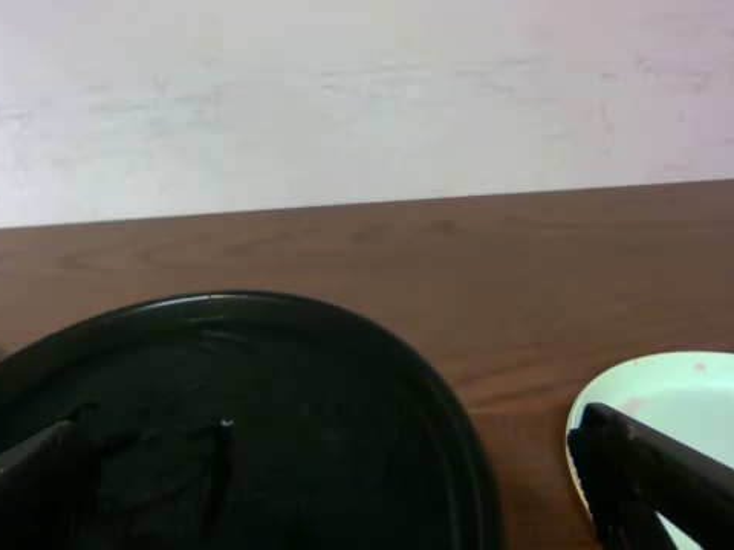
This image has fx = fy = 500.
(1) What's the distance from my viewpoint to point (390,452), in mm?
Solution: 290mm
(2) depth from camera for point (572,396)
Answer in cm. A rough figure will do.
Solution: 33cm
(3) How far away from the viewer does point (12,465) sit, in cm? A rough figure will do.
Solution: 7cm
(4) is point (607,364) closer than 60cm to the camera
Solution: Yes
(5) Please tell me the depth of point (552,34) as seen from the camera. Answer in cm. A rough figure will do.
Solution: 52cm
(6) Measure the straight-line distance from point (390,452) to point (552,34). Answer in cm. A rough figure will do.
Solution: 45cm
